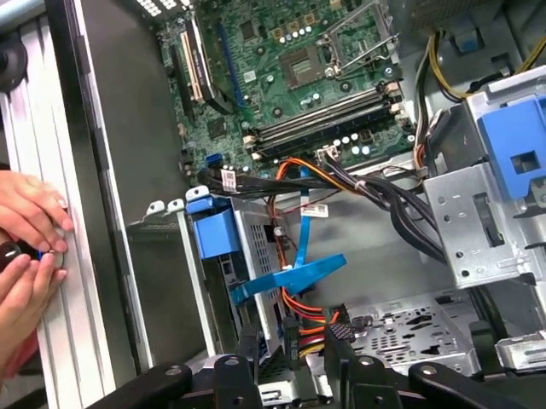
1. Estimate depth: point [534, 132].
16.4 centimeters.
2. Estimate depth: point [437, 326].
25.6 centimeters.
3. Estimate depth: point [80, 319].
45.0 centimeters.
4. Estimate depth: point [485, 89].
18.0 centimeters.
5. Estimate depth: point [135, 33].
36.0 centimeters.
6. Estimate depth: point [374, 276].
34.6 centimeters.
